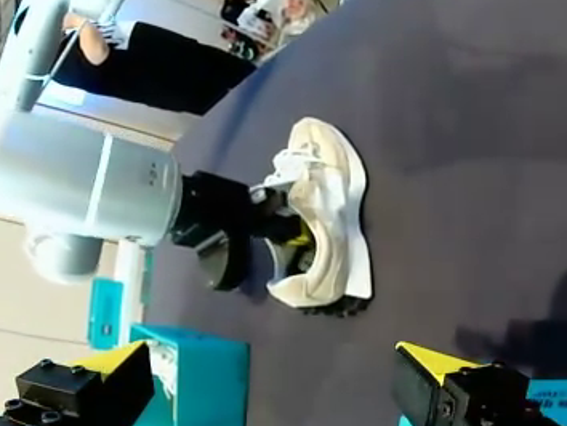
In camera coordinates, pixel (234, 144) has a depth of 80 centimeters.
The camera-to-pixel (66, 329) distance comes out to 197 centimeters.
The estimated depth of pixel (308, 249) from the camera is 43 centimeters.
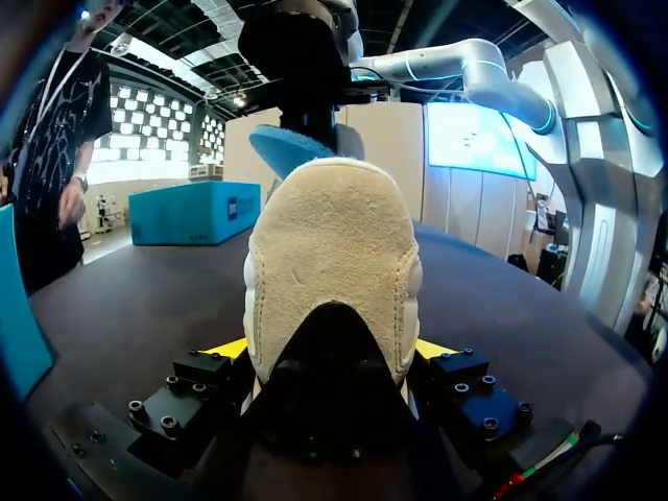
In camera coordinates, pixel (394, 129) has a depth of 194 centimeters.
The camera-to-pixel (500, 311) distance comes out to 19 centimeters.
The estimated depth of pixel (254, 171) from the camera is 238 centimeters.
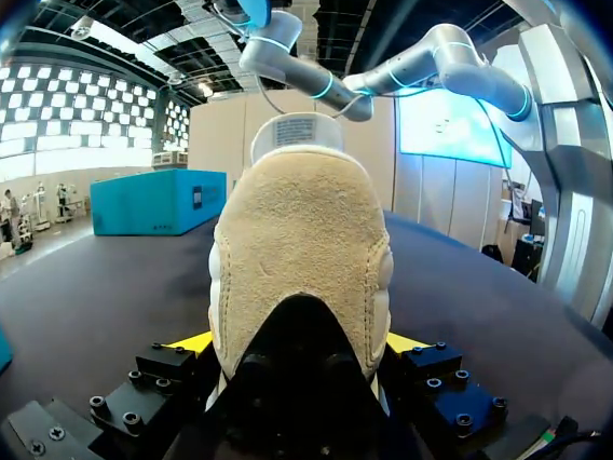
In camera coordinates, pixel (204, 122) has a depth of 234 centimeters.
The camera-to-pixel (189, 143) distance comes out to 244 centimeters.
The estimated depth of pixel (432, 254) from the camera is 37 centimeters.
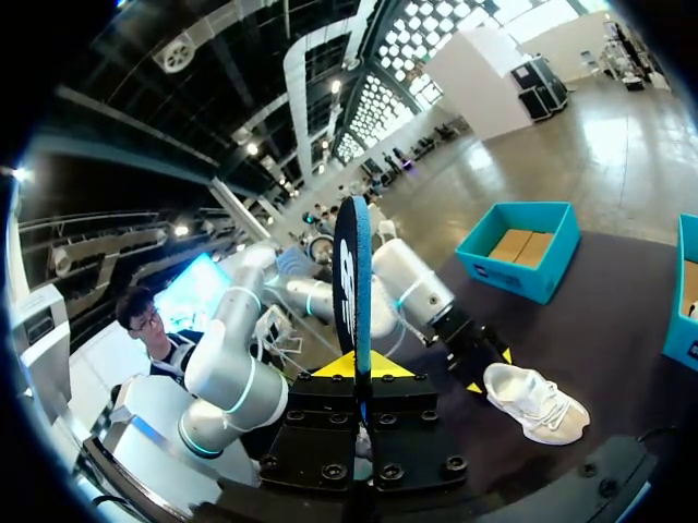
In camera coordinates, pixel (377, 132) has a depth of 717 centimeters.
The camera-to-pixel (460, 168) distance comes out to 468 centimeters.
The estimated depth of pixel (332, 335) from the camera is 325 centimeters.
